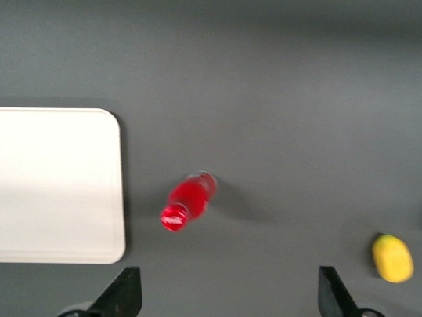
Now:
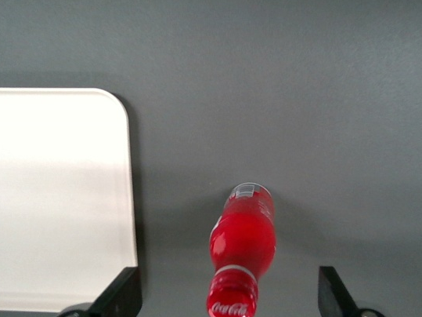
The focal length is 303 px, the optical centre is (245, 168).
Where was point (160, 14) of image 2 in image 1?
[141, 61]
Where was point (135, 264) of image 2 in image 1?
[123, 228]
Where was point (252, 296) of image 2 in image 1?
[184, 215]
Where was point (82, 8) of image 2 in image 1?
[90, 57]
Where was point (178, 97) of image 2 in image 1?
[152, 114]
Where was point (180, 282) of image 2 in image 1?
[154, 240]
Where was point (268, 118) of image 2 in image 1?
[211, 128]
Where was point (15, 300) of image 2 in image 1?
[36, 256]
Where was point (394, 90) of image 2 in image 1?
[292, 111]
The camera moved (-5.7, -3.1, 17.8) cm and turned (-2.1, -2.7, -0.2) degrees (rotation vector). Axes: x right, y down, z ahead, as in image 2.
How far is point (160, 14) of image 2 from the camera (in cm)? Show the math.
Match in image 1: (141, 61)
Lens distortion: small
Corrected for the turn = (141, 61) rotated by (2.1, 2.7, 0.2) degrees = (156, 50)
Disparity in y = 50 - 14 = 36 px
Pixels from centre = 50 - 168 = -118 px
Depth = (focal length * move down - pixels from centre * move ahead) / disparity = (303 * (-3.1) - (-118) * 17.8) / 36 = (-939.3 - (-2100.4)) / 36 = 1161.1 / 36 = 32.3 cm
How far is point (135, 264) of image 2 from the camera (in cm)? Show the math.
Match in image 1: (123, 228)
Lens distortion: small
Corrected for the turn = (123, 228) rotated by (2.1, 2.7, 0.2) degrees = (140, 215)
Disparity in y = 215 - 264 = -49 px
Pixels from centre = 215 - 168 = 47 px
Depth = (focal length * move down - pixels from centre * move ahead) / disparity = (303 * (-3.1) - 47 * 17.8) / (-49) = (-939.3 - 836.6) / (-49) = -1775.9 / (-49) = 36.2 cm
